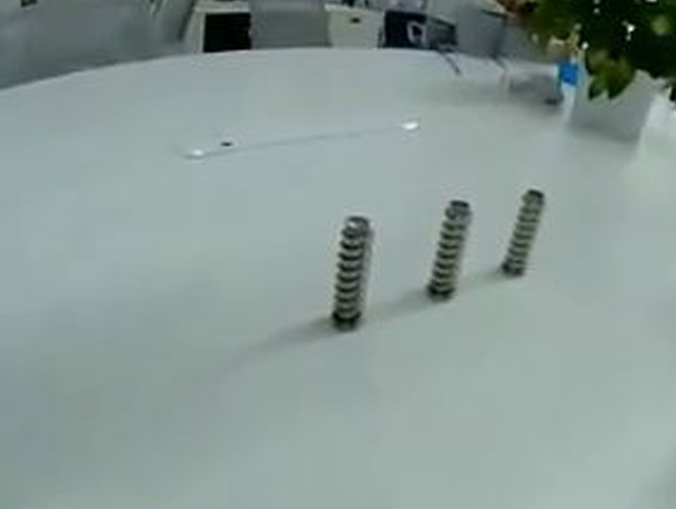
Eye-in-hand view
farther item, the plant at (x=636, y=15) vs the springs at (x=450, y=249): the plant
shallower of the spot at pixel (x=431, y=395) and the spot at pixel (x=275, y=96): the spot at pixel (x=431, y=395)
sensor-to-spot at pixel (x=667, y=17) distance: 0.607 metres
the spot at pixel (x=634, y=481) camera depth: 0.176 metres
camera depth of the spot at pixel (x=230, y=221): 0.350 metres
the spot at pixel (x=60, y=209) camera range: 0.358 metres
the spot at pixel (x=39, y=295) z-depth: 0.264 metres
